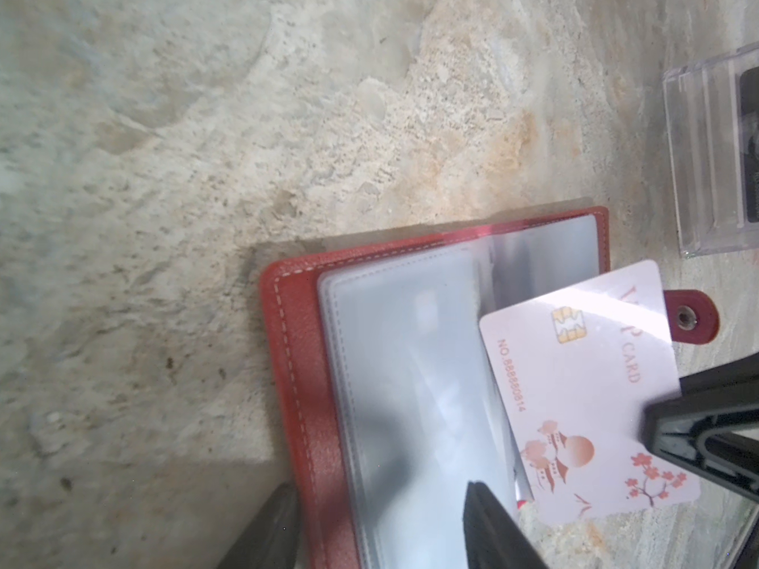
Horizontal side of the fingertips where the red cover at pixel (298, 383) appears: left
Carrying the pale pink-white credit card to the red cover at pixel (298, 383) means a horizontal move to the left in the frame.
